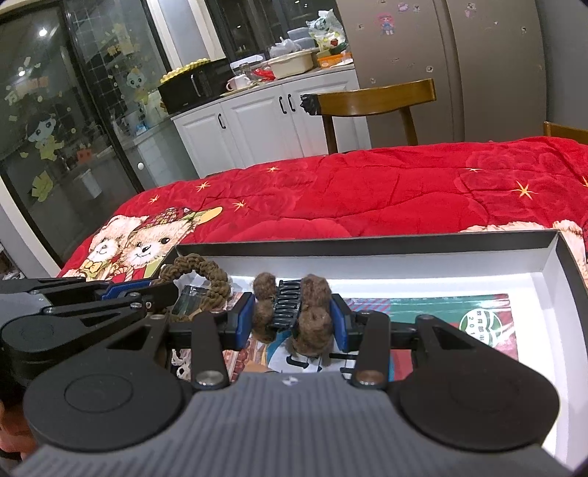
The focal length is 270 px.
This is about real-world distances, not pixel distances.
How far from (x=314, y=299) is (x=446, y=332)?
72 millimetres

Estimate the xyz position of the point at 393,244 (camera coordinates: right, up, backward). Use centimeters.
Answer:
(7.0, -0.8, -17.9)

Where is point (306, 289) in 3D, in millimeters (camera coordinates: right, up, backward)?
(8, -29, -140)

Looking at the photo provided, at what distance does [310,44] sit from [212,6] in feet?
3.133

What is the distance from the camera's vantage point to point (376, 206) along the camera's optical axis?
275mm

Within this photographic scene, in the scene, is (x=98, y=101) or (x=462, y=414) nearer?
(x=462, y=414)

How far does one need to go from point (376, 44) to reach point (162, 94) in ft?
5.105

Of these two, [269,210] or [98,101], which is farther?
[98,101]

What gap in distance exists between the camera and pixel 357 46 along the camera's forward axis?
0.913m

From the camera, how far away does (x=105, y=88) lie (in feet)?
4.400

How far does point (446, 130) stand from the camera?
1.017m

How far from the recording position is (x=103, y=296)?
0.534 ft

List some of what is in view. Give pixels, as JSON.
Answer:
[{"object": "box", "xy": [551, 264]}]

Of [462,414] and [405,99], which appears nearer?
[462,414]

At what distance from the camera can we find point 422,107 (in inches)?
39.20

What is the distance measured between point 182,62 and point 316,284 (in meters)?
2.435

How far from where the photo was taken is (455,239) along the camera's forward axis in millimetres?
160

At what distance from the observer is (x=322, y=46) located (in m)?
1.412
